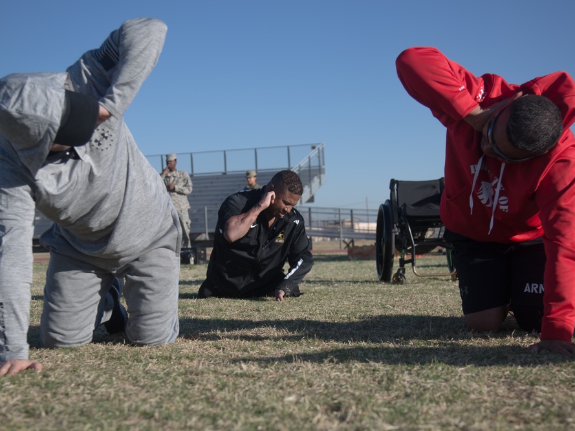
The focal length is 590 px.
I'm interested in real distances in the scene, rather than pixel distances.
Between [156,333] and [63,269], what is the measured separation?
0.60 meters

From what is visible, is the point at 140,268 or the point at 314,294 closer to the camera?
the point at 140,268

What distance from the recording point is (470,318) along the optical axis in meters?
3.44

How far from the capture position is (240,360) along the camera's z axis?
8.81ft

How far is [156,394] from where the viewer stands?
6.91 feet

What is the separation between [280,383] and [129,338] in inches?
50.4

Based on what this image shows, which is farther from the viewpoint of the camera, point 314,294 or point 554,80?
point 314,294

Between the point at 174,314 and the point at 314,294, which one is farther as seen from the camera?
the point at 314,294

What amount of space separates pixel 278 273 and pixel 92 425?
3674mm

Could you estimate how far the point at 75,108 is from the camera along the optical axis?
220cm

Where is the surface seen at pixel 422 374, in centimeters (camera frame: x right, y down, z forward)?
(54, 64, 234)

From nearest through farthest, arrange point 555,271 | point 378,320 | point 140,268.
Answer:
point 555,271 → point 140,268 → point 378,320

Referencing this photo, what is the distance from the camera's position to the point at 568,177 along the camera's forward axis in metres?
2.75

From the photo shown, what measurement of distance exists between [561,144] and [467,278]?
1060 millimetres

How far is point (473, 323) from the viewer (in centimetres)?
342

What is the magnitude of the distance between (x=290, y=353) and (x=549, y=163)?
60.6 inches

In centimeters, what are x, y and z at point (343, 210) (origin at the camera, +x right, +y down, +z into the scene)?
(235, -21, 2441)

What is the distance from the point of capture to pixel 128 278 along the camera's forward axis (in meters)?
3.18

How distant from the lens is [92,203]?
2.71m

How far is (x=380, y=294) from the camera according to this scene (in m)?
5.51

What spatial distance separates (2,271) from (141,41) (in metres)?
1.11

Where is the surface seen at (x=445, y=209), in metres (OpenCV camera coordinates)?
(0.96, -0.04, 3.55)

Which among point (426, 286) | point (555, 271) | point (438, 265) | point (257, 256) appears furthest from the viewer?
point (438, 265)
